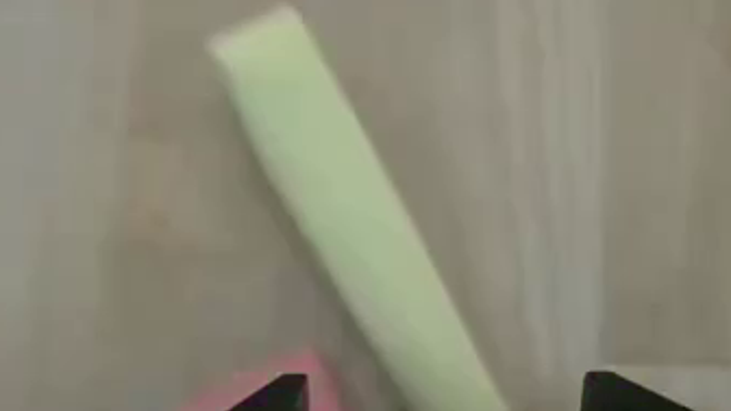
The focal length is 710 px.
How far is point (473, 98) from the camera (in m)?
0.14
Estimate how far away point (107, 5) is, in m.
0.14
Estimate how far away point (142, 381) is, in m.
0.13
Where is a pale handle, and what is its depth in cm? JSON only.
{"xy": [383, 299], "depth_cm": 12.3}
